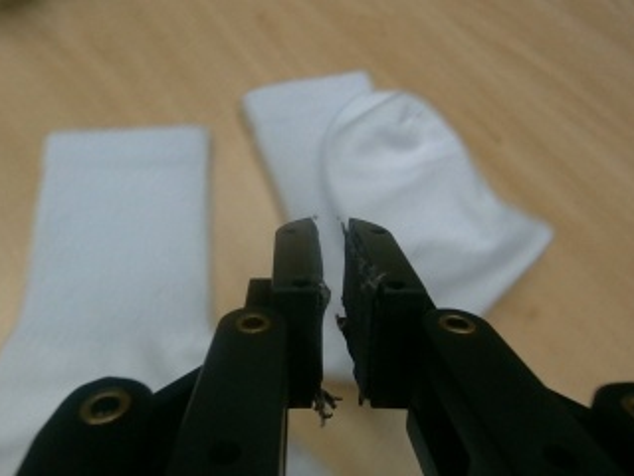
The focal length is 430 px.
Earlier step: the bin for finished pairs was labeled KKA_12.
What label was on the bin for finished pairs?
KKA_12
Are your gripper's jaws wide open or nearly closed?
The jaws are nearly closed, with only a narrow gap between them.
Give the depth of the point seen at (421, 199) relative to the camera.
approx. 20.9 cm
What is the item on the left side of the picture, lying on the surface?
It is a white sock.
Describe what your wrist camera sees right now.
White socks are lying on a light wood-grain surface, one on the left and more fabric toward the center and right. My black gripper is in the foreground, with worn, ragged material along the inner edges of its jaws. The picture is a bit blurry.
